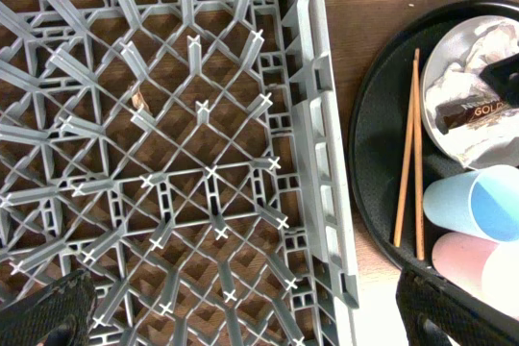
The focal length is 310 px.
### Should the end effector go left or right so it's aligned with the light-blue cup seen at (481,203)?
Right

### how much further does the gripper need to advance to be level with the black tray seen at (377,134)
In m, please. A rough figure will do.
~0.29 metres

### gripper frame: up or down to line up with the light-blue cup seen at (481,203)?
Down

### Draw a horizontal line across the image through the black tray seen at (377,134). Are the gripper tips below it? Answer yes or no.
Yes

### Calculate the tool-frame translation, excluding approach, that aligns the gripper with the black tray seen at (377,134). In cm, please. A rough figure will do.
Right by 16 centimetres and down by 5 centimetres

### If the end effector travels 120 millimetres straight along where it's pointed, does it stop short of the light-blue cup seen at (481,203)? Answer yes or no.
Yes

